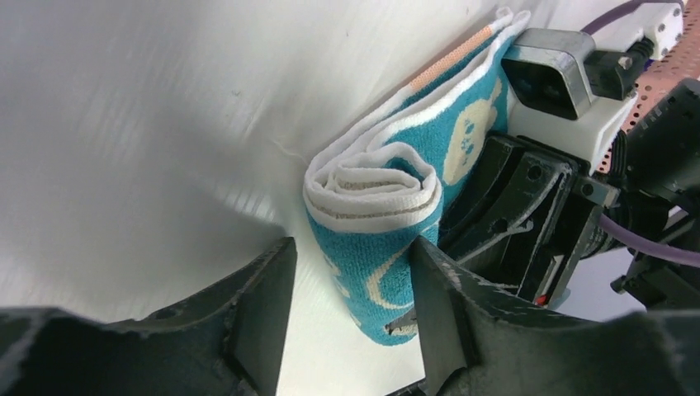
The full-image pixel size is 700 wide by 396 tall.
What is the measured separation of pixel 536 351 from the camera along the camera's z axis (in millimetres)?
47

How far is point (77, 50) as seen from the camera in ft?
0.25

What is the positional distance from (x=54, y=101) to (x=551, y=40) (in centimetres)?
20.2

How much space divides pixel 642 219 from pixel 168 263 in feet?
0.88

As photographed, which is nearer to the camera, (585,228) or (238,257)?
(238,257)

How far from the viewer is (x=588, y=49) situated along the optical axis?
168 millimetres

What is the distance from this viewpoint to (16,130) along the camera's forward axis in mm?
74

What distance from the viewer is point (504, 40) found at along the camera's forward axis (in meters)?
0.18

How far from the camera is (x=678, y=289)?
0.686ft

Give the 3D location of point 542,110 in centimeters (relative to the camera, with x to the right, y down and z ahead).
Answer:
(10.6, -5.0, 20.1)

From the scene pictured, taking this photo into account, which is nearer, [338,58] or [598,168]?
[338,58]

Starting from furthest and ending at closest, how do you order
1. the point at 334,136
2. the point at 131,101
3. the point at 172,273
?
the point at 334,136 > the point at 172,273 > the point at 131,101

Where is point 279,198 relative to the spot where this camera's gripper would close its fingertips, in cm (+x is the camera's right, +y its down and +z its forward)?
(-2.7, -1.9, -1.3)

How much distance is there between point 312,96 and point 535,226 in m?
0.14

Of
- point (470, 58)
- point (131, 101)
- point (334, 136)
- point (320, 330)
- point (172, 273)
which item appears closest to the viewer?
point (131, 101)

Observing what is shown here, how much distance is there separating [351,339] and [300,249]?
10.4 centimetres

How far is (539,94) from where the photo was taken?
19.2cm

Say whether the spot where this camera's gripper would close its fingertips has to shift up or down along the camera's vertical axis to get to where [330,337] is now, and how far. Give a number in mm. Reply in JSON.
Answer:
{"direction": "down", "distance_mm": 63}

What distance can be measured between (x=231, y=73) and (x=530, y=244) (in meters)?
0.17

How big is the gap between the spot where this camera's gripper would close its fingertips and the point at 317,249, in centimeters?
2.5

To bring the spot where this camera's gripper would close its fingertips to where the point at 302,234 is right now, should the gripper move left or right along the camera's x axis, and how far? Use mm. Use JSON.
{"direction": "left", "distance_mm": 21}

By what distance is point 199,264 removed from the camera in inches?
4.79

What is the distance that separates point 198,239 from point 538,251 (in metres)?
0.17

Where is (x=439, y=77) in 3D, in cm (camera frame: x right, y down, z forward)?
(3.9, -5.7, 16.7)

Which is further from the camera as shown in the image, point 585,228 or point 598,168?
point 598,168

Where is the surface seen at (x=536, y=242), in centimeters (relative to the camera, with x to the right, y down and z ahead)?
(9.8, 2.3, 19.3)

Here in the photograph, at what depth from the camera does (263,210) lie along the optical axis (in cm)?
13.3
